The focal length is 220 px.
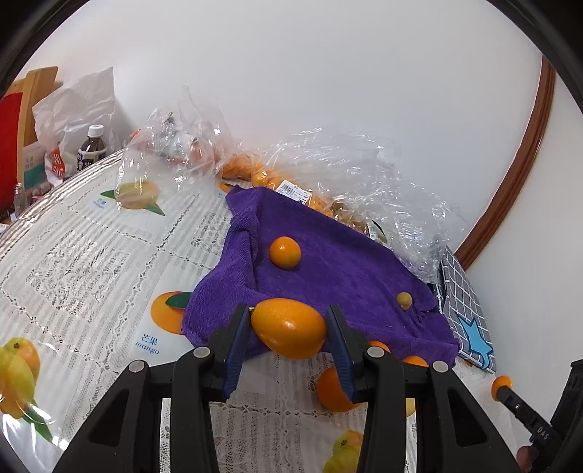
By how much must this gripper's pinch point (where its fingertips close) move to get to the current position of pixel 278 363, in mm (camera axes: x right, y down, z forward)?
(-7, 52, 31)

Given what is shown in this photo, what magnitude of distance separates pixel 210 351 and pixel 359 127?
50.9cm

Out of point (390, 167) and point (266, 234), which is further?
point (390, 167)

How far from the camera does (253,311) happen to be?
0.115m

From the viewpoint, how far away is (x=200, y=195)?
28.9 cm

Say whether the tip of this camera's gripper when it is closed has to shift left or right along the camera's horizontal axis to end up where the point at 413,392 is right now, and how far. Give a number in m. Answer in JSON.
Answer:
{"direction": "right", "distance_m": 0.047}

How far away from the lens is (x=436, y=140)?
43.4 cm

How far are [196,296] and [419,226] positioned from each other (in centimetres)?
43.0

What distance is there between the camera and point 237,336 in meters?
0.088

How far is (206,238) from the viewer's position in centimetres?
23.0

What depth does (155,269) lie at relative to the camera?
6.55 inches

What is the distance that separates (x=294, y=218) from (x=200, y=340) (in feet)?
0.777

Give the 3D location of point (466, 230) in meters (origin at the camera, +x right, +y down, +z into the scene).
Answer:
(0.616, -0.076, 0.594)

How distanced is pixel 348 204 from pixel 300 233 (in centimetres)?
16.2

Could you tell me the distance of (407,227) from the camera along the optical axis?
1.362ft

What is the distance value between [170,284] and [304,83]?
44.9cm

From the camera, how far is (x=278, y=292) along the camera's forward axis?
0.710 ft

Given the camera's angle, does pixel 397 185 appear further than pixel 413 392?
Yes

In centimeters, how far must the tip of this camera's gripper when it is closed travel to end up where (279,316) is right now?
2.5

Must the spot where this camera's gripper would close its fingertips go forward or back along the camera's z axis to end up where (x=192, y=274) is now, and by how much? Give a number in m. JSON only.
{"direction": "forward", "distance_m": 0.054}

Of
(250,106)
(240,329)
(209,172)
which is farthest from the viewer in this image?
(250,106)

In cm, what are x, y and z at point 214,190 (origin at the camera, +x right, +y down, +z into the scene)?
(-11.1, -9.4, 31.5)

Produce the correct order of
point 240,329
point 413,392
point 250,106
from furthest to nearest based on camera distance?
1. point 250,106
2. point 240,329
3. point 413,392

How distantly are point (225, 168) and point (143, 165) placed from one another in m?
0.151

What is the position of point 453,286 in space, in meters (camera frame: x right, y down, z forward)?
(0.393, 0.081, 0.426)

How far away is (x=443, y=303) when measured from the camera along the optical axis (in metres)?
0.371
